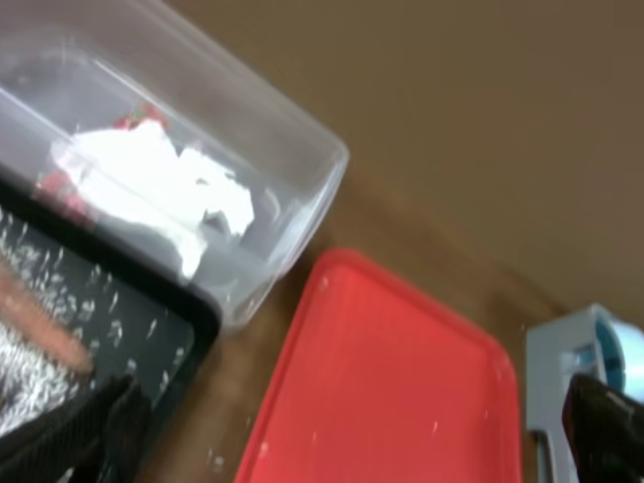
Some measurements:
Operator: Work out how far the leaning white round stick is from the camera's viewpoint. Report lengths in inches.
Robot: Not in view
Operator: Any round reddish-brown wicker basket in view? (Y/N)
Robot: N
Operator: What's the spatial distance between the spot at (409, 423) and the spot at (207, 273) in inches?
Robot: 9.6
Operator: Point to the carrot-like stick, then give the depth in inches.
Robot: (7, 290), 11.6 inches
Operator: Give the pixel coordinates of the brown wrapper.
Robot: Not found
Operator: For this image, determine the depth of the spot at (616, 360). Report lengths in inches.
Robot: 19.3
